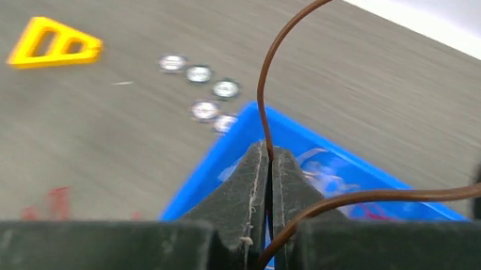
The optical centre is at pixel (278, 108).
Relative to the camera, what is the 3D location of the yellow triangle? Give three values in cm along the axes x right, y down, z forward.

-38.8, -13.3, 66.3

